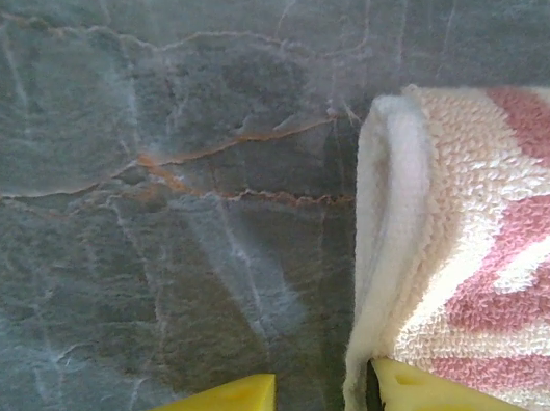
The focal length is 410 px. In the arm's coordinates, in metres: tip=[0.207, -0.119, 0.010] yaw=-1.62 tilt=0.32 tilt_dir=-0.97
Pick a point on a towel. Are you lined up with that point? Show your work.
Towel: pixel (504, 198)
Spot straight below the gripper: (318, 375)
Gap right in the image ~ 0.033 m
Gap up in the image ~ 0.043 m
Image right, in the arm's axes = (cos(yaw), sin(yaw)) = (cos(-1.62), sin(-1.62)) = (-0.049, -0.999)
Image up, in the arm's axes = (-sin(yaw), cos(yaw)) = (0.999, -0.049)
Move = gap right * image right + gap up * image up = 0.033 * (-0.049, -0.999) + 0.043 * (0.999, -0.049) = (0.041, -0.035) m
New position = tip + move = (0.207, -0.119) + (0.041, -0.035) = (0.248, -0.154) m
Length of the move = sqrt(0.041**2 + (-0.035)**2) = 0.054 m
Lined up (within 0.02 m)? 0.054 >= 0.02, so no
